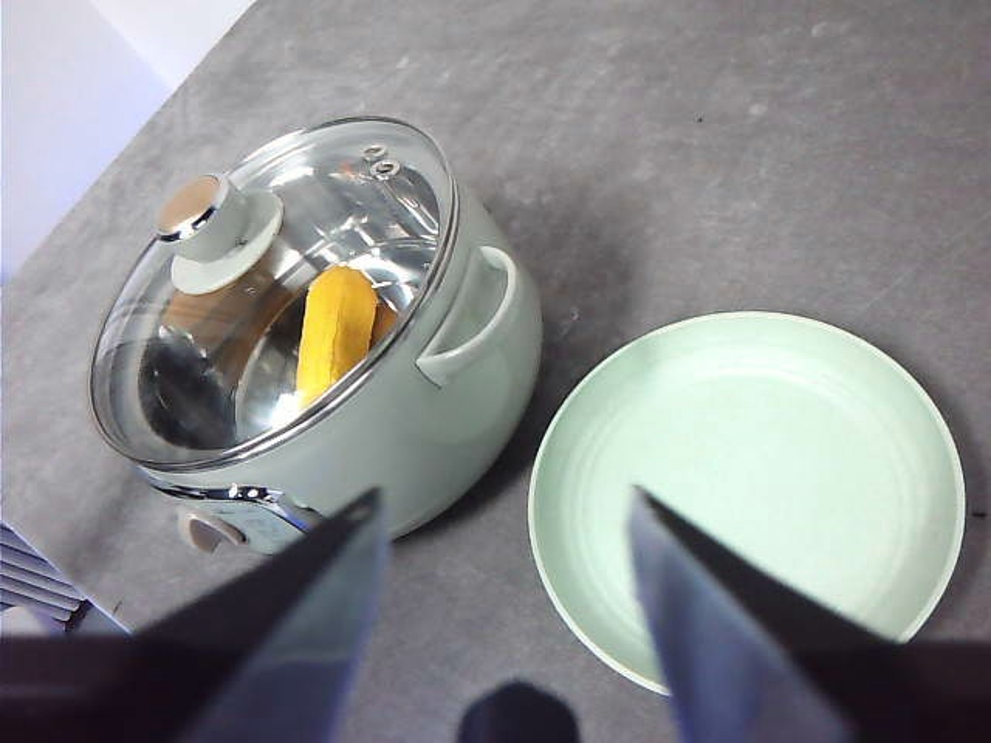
Compute the offset of the yellow corn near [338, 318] from the fingertips (where they meet when closed) in the camera frame, x right, y down, z forward, in inches. -> (-4.1, -2.3, 11.7)
What is the vector from the point where the gripper's fingertips close together to the handle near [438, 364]? Camera axes: x right, y down, z forward. Unit: inches. -> (-1.3, -1.1, 7.6)
